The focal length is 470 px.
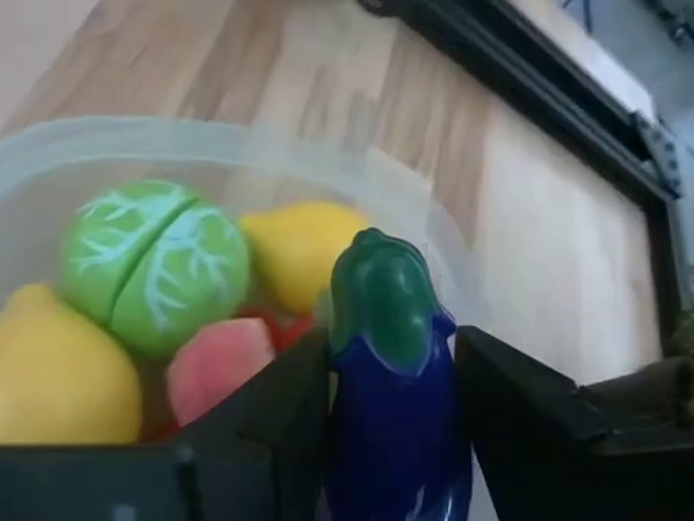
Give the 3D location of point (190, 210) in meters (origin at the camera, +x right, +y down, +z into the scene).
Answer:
(-0.044, -0.014, 0.132)

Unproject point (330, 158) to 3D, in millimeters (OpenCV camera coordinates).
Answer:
(-8, -48, 224)

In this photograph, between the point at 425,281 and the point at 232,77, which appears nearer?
the point at 425,281

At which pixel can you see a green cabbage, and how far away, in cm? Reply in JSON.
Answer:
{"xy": [152, 261], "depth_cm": 12.0}

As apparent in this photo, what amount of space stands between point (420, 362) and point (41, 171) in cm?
10.1

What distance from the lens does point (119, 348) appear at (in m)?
0.12

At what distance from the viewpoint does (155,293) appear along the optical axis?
0.387 ft

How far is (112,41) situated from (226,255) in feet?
0.38

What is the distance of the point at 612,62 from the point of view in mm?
462

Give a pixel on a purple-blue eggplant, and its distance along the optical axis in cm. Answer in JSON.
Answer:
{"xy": [389, 405], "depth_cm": 8.3}

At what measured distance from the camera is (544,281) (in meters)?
0.29

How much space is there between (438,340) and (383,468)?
0.03 meters

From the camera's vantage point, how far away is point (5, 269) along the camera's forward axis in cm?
12.4

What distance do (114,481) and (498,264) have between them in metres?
0.26

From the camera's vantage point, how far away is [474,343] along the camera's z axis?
9.3 centimetres

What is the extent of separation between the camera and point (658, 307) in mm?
358

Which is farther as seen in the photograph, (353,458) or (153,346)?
(153,346)

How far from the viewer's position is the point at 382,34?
277 millimetres

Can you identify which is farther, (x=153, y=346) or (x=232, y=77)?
(x=232, y=77)
